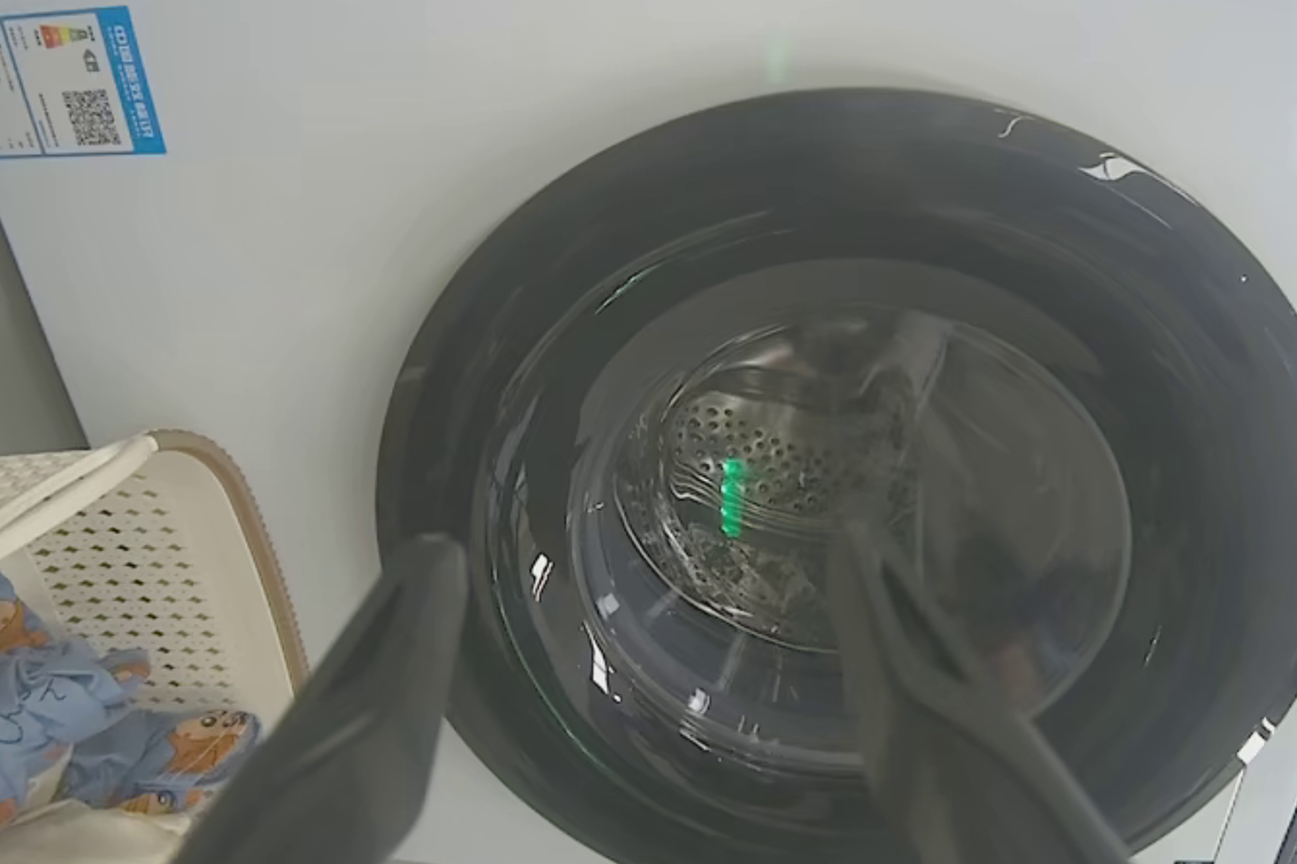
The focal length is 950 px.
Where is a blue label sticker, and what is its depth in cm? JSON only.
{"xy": [49, 66], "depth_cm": 44.5}
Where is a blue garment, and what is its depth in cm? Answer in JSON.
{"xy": [24, 691], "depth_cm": 43.6}
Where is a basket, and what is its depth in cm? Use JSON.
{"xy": [118, 530], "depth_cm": 53.8}
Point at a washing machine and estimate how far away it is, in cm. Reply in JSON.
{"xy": [1098, 250], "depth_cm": 40.0}
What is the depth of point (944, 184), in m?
0.393
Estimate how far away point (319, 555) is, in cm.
57.3
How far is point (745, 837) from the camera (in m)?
0.586
